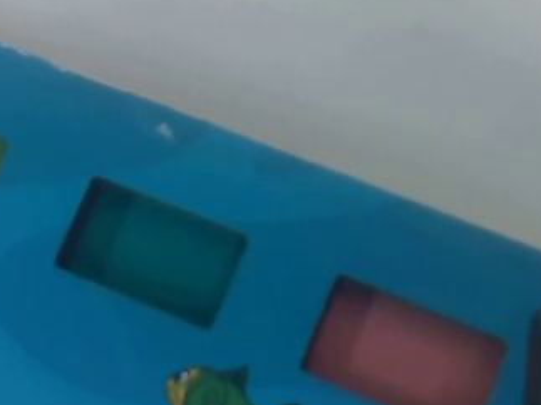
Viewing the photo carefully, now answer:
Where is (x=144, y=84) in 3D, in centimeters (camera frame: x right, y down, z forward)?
(-2.1, -2.0, 17.4)

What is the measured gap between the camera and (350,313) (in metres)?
0.149

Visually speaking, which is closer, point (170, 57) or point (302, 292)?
point (302, 292)

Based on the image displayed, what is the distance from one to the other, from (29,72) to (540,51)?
82mm

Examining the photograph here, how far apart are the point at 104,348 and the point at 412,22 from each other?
0.071 meters

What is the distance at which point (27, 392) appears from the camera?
6.22 inches

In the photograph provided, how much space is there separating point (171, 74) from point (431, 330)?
63mm

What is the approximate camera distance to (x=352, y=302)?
14.9 centimetres

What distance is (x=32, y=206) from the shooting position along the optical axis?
163 millimetres

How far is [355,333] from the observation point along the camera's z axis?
0.148 metres

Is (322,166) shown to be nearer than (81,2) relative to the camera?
Yes

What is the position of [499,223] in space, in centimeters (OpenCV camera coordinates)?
(3.6, 0.3, 15.5)

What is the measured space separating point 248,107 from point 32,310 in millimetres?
47

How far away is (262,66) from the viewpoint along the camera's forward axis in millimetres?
169

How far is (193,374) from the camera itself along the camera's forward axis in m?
0.152

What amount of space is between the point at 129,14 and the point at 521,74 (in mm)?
67

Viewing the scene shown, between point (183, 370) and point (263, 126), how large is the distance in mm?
42

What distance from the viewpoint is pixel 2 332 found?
0.527 ft

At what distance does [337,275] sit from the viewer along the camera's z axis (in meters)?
0.151

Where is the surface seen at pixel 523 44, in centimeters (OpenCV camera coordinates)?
(4.0, -2.5, 15.9)
